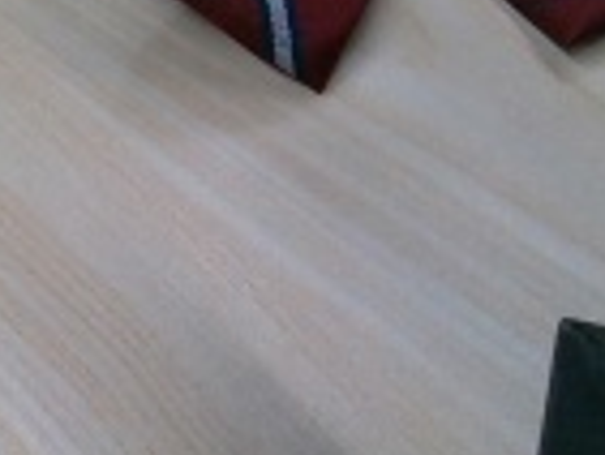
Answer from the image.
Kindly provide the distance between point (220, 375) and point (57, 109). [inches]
2.6 in

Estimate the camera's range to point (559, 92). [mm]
180 mm

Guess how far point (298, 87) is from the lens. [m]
0.184 m

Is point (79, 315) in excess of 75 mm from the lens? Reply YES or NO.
YES

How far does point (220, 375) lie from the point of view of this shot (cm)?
15.9 cm

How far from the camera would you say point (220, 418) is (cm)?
15.6 cm

